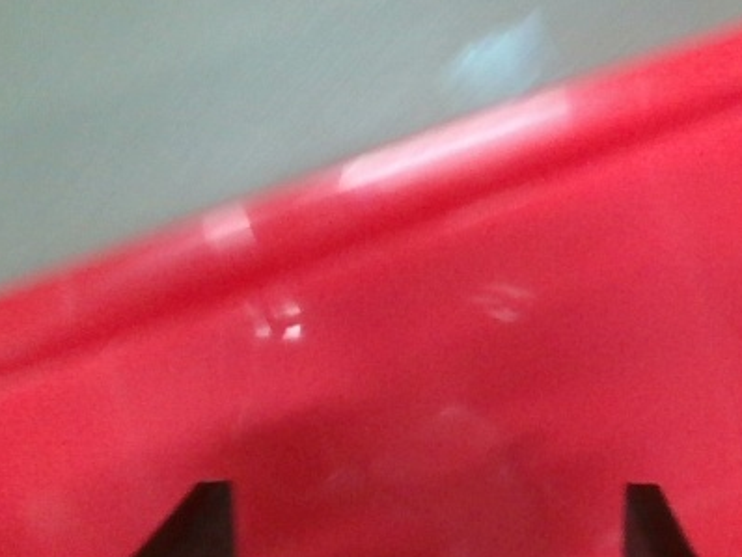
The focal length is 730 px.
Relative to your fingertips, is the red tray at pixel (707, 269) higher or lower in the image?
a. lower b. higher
b
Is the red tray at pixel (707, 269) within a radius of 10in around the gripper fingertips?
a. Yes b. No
a
